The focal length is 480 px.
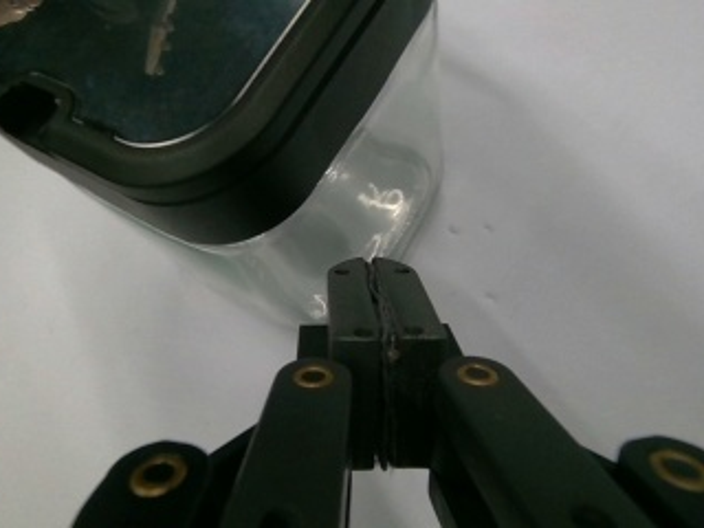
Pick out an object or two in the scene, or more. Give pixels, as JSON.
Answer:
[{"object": "dark square lid", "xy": [157, 89]}]

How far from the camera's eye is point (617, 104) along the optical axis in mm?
148

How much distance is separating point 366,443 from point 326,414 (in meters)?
0.02

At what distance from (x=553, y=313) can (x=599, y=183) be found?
0.04 m

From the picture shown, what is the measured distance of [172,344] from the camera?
0.479 ft

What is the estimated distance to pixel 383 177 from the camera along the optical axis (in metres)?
0.15

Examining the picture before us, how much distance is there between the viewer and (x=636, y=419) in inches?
4.56

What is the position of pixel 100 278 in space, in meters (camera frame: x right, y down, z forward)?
(-0.088, 0.005, 0.161)

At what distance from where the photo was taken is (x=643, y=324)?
0.12 metres

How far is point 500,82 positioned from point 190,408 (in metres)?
0.14

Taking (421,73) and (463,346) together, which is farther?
(421,73)

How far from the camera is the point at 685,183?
0.14 m

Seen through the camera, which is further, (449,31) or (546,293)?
(449,31)

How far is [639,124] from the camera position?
14.4cm

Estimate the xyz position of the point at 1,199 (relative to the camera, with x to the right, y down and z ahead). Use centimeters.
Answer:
(-14.2, -2.6, 18.5)

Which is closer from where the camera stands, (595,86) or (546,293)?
(546,293)

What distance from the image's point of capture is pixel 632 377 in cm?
11.9

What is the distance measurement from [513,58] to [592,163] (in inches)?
1.85
